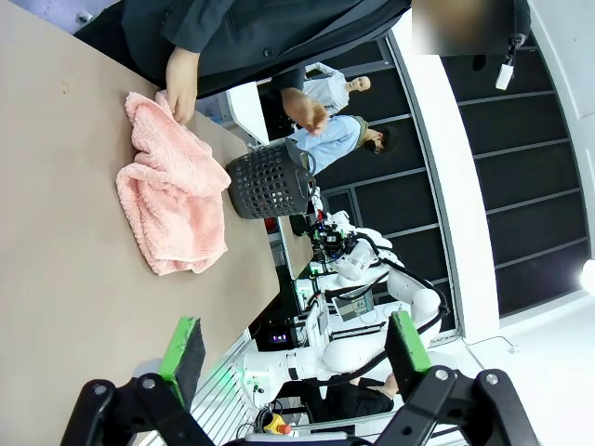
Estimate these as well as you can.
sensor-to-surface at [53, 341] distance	28.3 cm
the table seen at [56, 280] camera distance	31.2 cm
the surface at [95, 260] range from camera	38.6 cm
